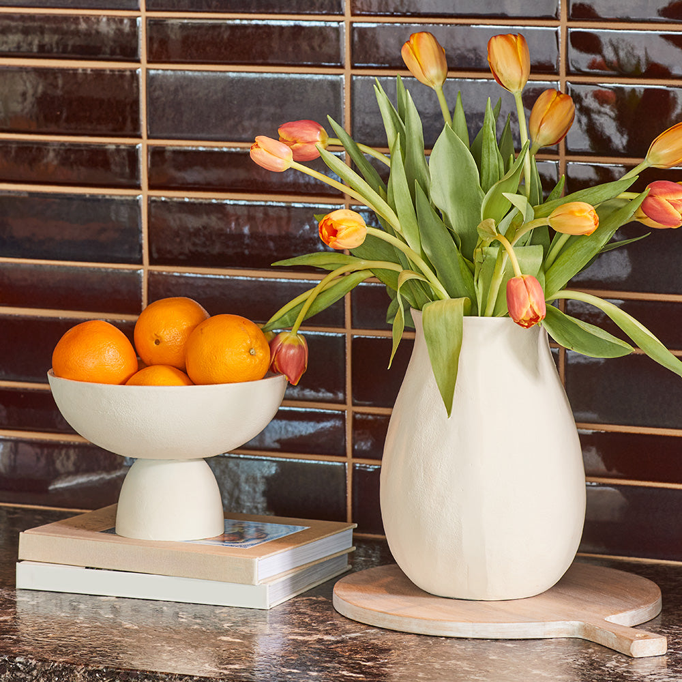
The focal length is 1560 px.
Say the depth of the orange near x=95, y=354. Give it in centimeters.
Roughly 148.7 centimeters from the viewpoint.

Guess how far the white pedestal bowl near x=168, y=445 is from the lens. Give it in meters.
It's 1.481 meters away.

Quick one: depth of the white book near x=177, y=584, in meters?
Somewhere near 1.468 meters.

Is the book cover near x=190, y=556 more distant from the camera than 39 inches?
yes

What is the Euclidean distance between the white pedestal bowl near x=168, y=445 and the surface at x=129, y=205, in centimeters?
Best guess: 37.8 centimeters.

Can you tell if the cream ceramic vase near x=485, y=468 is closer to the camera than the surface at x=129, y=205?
yes

